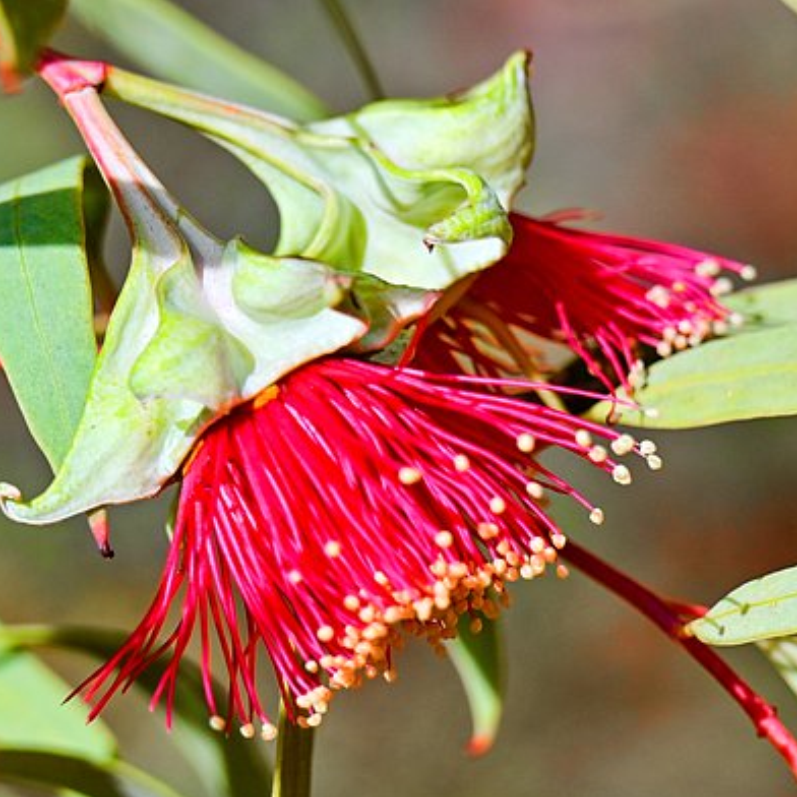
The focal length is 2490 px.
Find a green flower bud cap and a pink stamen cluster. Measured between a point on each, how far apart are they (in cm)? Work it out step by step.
Green flower bud cap: pixel (379, 173), depth: about 26.0 cm
Pink stamen cluster: pixel (350, 533), depth: about 26.2 cm
Gap in the image plane: about 3.8 cm
Depth gap = 26.2 - 26.0 = 0.2 cm
Distance = sqrt(gap in the image plane^2 + depth gap^2) = sqrt(3.8^2 + 0.2^2) = 3.8 cm
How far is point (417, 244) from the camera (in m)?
0.253
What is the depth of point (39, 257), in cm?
25.7
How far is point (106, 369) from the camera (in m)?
0.244
